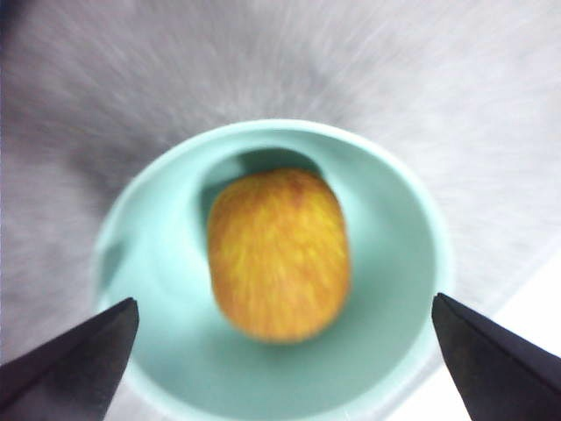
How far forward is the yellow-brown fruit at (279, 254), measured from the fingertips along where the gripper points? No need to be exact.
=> It's 1 in.
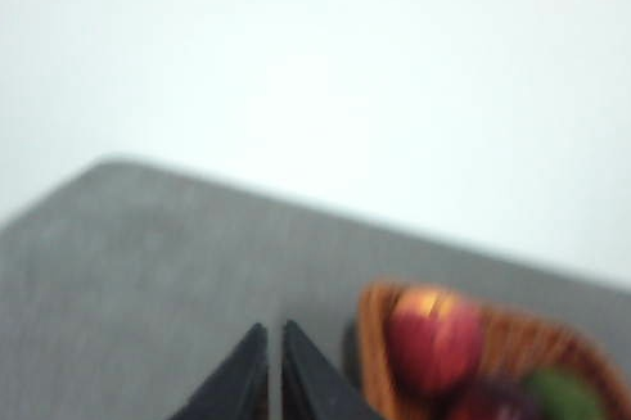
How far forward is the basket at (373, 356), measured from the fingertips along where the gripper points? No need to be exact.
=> It's 9 in.
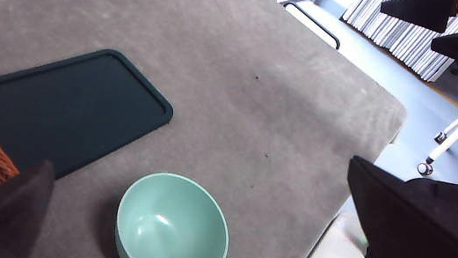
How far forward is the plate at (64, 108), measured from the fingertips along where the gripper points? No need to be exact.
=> It's 15 in.
